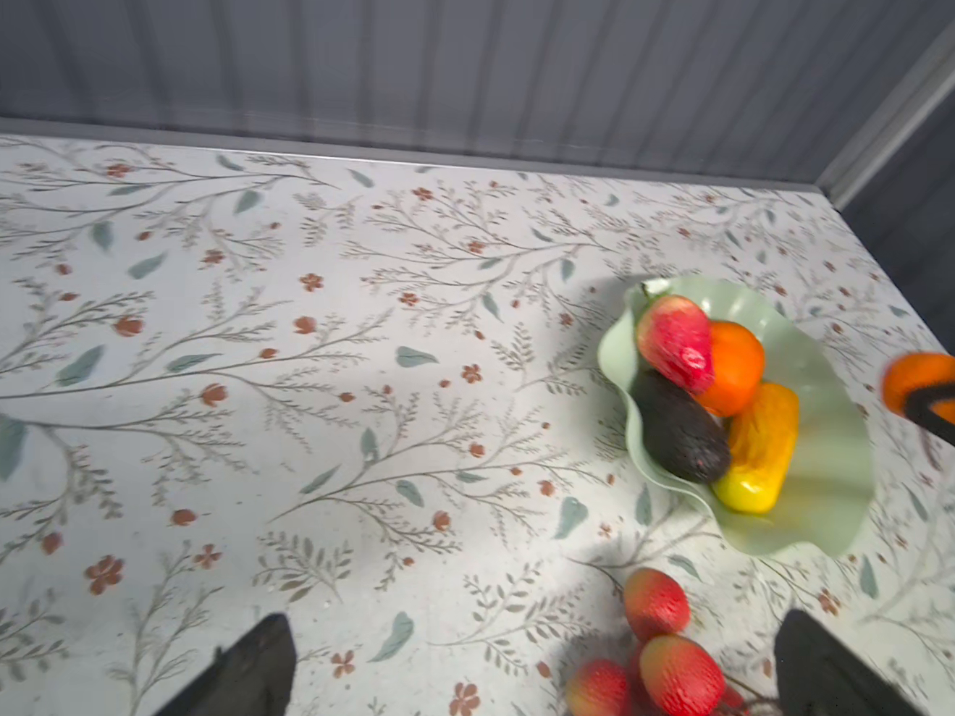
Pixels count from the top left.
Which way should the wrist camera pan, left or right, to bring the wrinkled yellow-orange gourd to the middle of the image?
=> right
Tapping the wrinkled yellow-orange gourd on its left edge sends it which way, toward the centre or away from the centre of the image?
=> away from the centre
